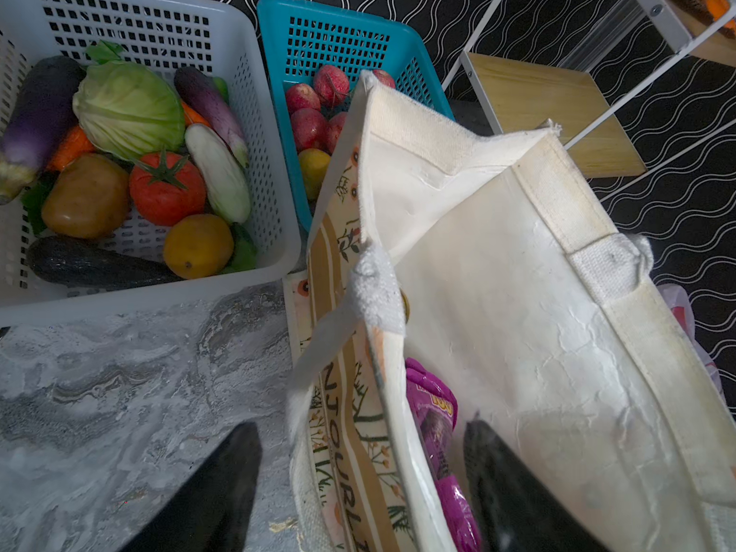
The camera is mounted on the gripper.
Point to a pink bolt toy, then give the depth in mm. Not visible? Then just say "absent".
absent
